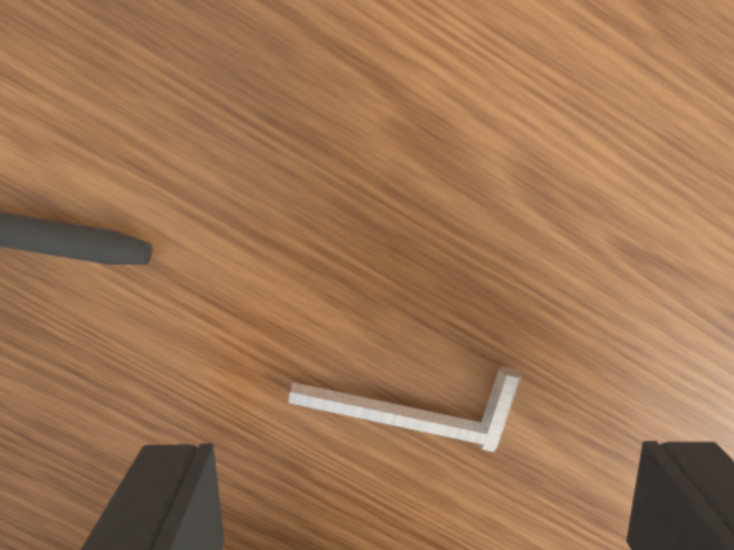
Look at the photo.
The distance between the lens and the plug at (41, 235) is 10.0 centimeters.
The distance between the lens and the hex key at (417, 416) is 11.4 centimeters.
The distance between the lens and the spot at (431, 476) is 12.2 centimeters.
The distance between the lens and the spot at (633, 477) is 12.2 centimeters.
The distance between the lens and the spot at (507, 46) is 9.6 centimeters.
The distance between the lens and the spot at (166, 85) is 9.8 centimeters.
Seen from the camera, the spot at (530, 355) lies at a depth of 11.3 centimeters.
The estimated depth of the spot at (471, 508) from the camera is 12.4 centimeters.
